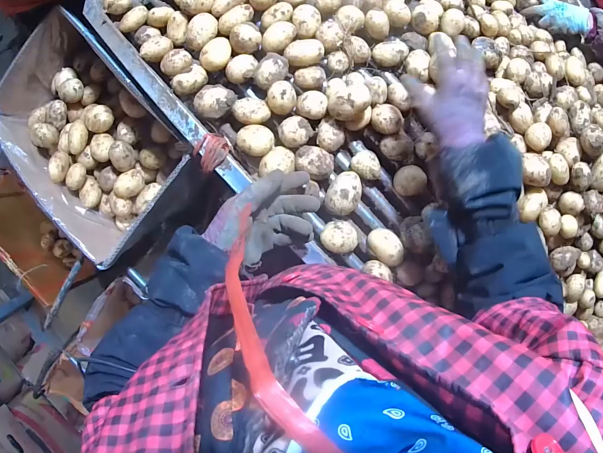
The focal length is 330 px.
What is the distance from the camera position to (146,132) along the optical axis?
1.778 feet

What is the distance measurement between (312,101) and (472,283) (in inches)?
12.37

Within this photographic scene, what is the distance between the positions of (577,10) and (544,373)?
71.4cm

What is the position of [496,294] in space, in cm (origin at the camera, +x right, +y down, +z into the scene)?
(20.6, 7.5, 30.0)

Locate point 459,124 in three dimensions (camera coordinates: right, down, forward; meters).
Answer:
(0.173, -0.111, 0.317)

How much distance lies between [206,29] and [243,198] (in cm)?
28.0

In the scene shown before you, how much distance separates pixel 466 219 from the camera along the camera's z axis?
1.124 feet

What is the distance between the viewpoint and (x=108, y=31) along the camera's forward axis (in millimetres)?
384

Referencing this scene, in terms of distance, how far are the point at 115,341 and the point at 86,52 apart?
54.4 cm

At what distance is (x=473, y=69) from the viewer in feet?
1.101

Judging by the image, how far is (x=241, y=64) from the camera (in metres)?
0.424

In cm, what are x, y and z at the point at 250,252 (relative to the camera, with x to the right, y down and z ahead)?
(-6.1, 3.1, 39.0)

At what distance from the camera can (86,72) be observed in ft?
1.639

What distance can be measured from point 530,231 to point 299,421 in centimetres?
34.5

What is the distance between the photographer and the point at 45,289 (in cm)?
90.5

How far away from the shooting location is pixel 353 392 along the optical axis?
5.04 inches

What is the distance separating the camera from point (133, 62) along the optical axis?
394 mm
